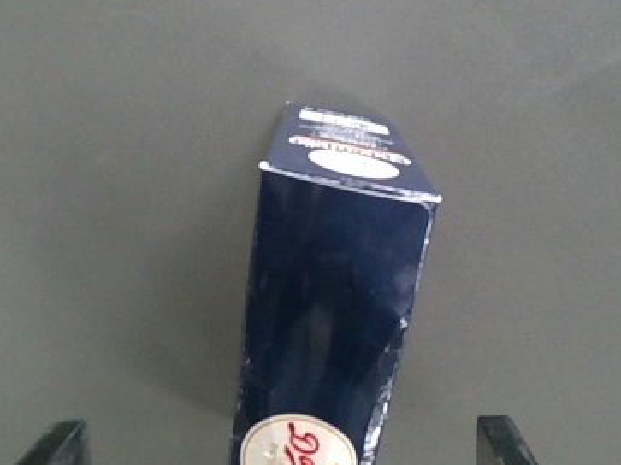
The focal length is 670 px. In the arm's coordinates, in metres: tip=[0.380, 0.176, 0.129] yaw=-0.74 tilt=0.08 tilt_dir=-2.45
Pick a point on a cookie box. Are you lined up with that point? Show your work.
Cookie box: at (331, 370)
Where the gripper would land: (277, 416)
Error right in the picture ≈ 0.013 m
Error up in the picture ≈ 0.012 m
Picture right, in the arm's axes = (cos(yaw), sin(yaw)) = (cos(-0.74), sin(-0.74)) = (0.738, -0.674)
Picture up, in the arm's axes = (-sin(yaw), cos(yaw)) = (0.674, 0.738)
Move = error right * picture right + error up * picture up = 0.013 * (0.738, -0.674) + 0.012 * (0.674, 0.738) = (0.018, 0.000) m
Target = tip + move = (0.380, 0.176) + (0.018, 0.000) = (0.398, 0.176) m
Length of the move = sqrt(0.018^2 + 0.000^2) = 0.018 m
Lined up (within 0.02 m)? 0.018 < 0.02, so yes
